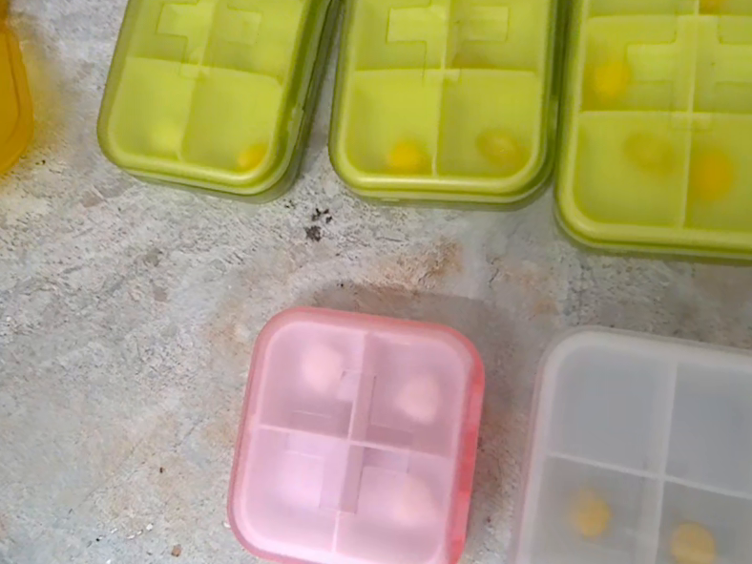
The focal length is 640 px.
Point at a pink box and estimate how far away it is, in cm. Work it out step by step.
Location: (363, 391)
Edge pixels: (240, 431), (473, 465)
Size in pixels = √((473 − 240)² + (465 − 431)²) = 235 px
Real size ≈ 7.0 cm
Depth = focal length × real size / size in pixels = 640 × 7.0 / 235 = 19.1 cm
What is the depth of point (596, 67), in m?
0.192
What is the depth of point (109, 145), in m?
0.222
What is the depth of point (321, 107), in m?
0.230
